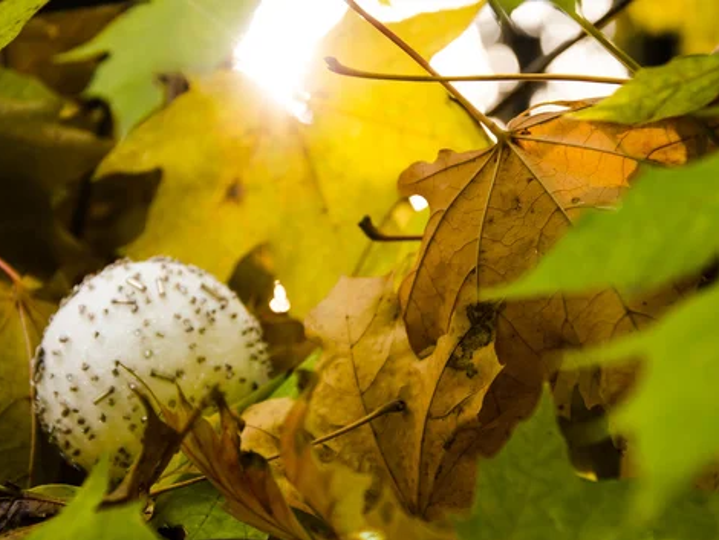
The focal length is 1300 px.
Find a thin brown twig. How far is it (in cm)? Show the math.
Location: (465, 78)
Edge pixels: (328, 66), (624, 81)
Apparent span = sqrt((624 - 328)^2 + (81 - 66)^2) = 296 px
Real span ≈ 6.4 cm
Depth = focal length * real span / apparent span = 1300 * 6.4 / 296 = 28.1 cm
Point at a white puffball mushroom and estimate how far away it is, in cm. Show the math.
Location: (144, 343)
Edge pixels: (37, 410), (239, 300)
Apparent span = sqrt((239 - 37)^2 + (410 - 300)^2) = 230 px
Real span ≈ 5.5 cm
Depth = focal length * real span / apparent span = 1300 * 5.5 / 230 = 31.1 cm
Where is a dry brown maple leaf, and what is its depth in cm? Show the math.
Location: (522, 230)
Edge pixels: (485, 407), (589, 101)
Apparent span = sqrt((589 - 485)^2 + (407 - 101)^2) = 323 px
Real span ≈ 7.2 cm
Depth = focal length * real span / apparent span = 1300 * 7.2 / 323 = 29.0 cm
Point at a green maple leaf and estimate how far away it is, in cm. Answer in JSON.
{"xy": [667, 91], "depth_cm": 24.0}
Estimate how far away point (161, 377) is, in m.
0.308
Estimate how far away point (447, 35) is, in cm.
36.2
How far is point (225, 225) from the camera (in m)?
0.393
